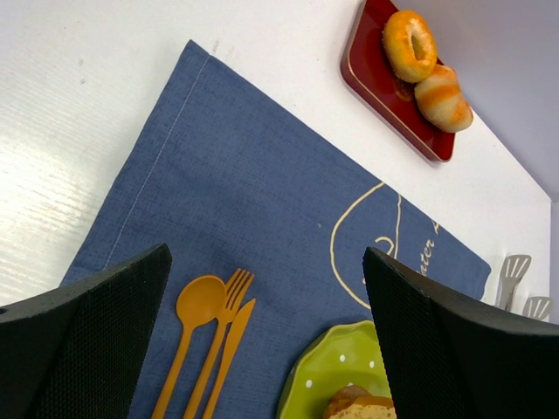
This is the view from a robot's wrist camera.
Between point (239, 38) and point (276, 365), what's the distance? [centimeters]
around 32.5 centimeters

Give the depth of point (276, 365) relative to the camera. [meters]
around 0.320 meters

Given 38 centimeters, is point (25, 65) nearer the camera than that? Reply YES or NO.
YES

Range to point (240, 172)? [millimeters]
around 321 millimeters

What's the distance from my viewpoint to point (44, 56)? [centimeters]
around 24.8 centimeters

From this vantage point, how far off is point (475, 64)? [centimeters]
around 54.9 centimeters

